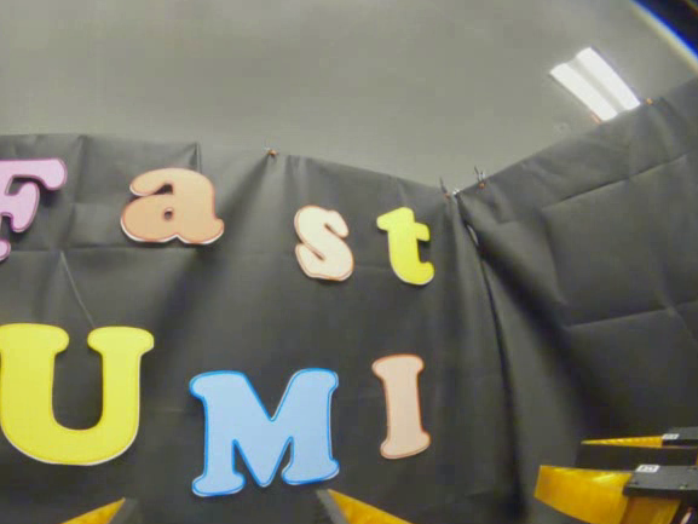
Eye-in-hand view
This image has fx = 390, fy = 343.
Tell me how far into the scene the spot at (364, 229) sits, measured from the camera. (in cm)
Depth: 123.9 cm.

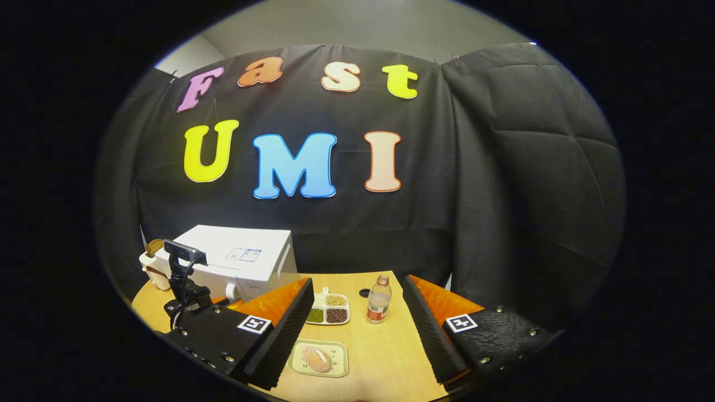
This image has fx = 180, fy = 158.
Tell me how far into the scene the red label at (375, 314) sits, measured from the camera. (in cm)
Depth: 40.7 cm.

